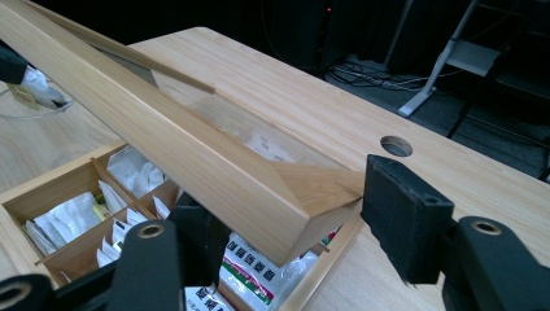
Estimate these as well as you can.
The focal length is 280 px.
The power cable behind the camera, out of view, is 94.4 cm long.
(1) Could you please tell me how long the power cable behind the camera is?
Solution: The power cable behind the camera is 94.4 cm long.
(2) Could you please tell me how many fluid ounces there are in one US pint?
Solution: 16 US fluid ounces
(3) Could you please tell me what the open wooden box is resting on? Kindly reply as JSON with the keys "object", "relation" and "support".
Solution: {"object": "open wooden box", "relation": "on", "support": "table"}
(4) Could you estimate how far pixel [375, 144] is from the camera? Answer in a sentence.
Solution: From where the picture was taken, pixel [375, 144] is about 43.1 cm away.
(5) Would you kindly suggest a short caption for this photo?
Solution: Gripper at a wooden box of packets
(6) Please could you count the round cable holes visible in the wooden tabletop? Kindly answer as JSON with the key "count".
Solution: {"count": 1}
